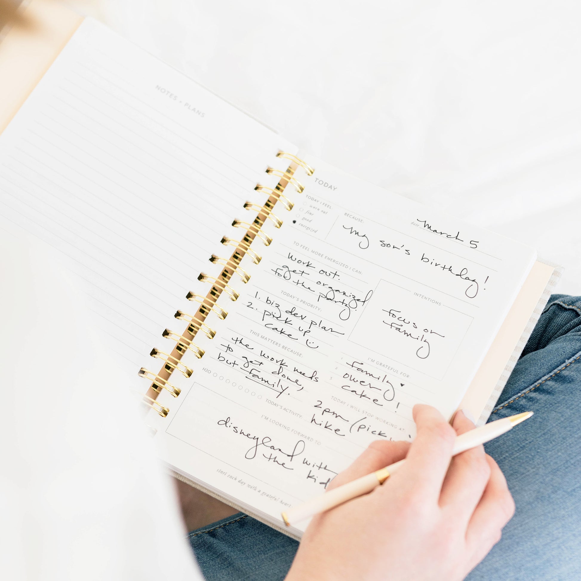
The true width of the gold spiral binding seen at (220, 283) is 2.6 centimeters.
Of the gold spiral binding seen at (220, 283) and the white pen seen at (389, 470), the shallower in depth is the white pen.
The length of the white pen seen at (389, 470) is about 13.4 centimeters.
